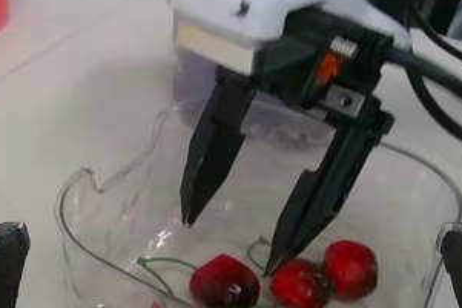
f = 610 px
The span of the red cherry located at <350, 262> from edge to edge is 2.5 cm.
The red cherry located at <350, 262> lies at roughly 30.5 cm from the camera.
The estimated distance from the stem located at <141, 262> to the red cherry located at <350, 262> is 10.6 cm.
